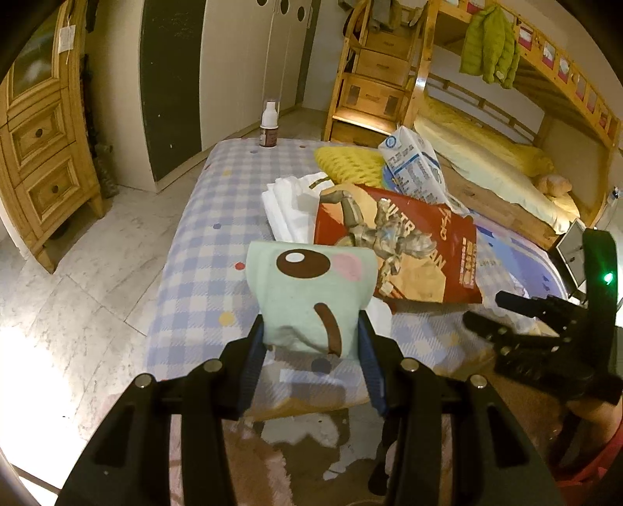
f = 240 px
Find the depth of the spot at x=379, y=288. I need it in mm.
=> Approx. 176 millimeters
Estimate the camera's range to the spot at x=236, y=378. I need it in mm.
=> Approx. 71 millimeters
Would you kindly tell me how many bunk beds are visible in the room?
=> There is one bunk bed.
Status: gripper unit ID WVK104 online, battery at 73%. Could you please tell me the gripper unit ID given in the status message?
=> It is WVK104.
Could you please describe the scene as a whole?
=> A surface covered in checked fabric holds a few soft items and packages, with black gripper parts reaching in from the bottom. Behind it is a bedroom with wooden furniture, pale cupboard doors and a light marble-look floor.
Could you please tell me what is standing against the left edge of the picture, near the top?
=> It is a wooden cabinet with drawers and round knobs.
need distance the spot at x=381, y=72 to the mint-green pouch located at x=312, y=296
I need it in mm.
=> Approx. 2103 millimeters
